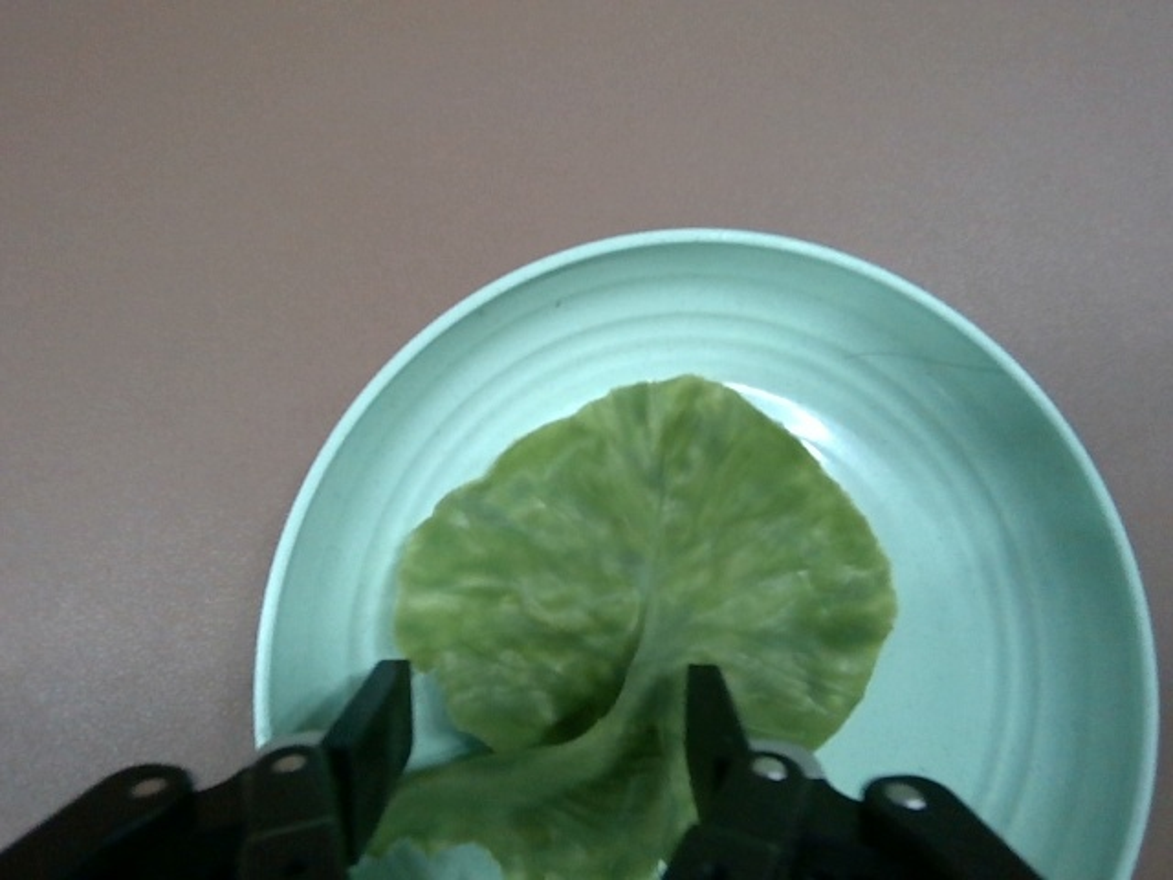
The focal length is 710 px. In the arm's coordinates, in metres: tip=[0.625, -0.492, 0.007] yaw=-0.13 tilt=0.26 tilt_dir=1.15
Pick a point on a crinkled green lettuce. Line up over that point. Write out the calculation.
Crinkled green lettuce: at (653, 536)
Going straight down, the gripper lands at: (547, 716)
Offset right in the image ≈ 0.025 m
Offset up in the image ≈ 0.042 m
Image right, in the arm's axes = (cos(yaw), sin(yaw)) = (cos(-0.13), sin(-0.13)) = (0.992, -0.130)
Image up, in the arm's axes = (-sin(yaw), cos(yaw)) = (0.130, 0.992)
Move = offset right × image right + offset up × image up = 0.025 × (0.992, -0.130) + 0.042 × (0.130, 0.992) = (0.030, 0.038) m
New position = tip + move = (0.625, -0.492) + (0.030, 0.038) = (0.655, -0.454) m
Length of the move = √(0.030² + 0.038²) = 0.048 m
Lined up before the move (within 0.02 m)? 0.048 ≥ 0.02, so no
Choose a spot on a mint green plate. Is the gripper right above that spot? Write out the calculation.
Mint green plate: at (1012, 692)
Going straight down, the gripper lands at: (547, 716)
Offset right in the image ≈ 0.115 m
Offset up in the image ≈ 0.002 m
Image right, in the arm's axes = (cos(yaw), sin(yaw)) = (cos(-0.13), sin(-0.13)) = (0.992, -0.130)
Image up, in the arm's axes = (-sin(yaw), cos(yaw)) = (0.130, 0.992)
Move = offset right × image right + offset up × image up = 0.115 × (0.992, -0.130) + 0.002 × (0.130, 0.992) = (0.114, -0.013) m
New position = tip + move = (0.625, -0.492) + (0.114, -0.013) = (0.739, -0.505) m
Length of the move = √(0.114² + (-0.013)²) = 0.115 m
Lined up (within 0.02 m)? 0.115 ≥ 0.02, so no
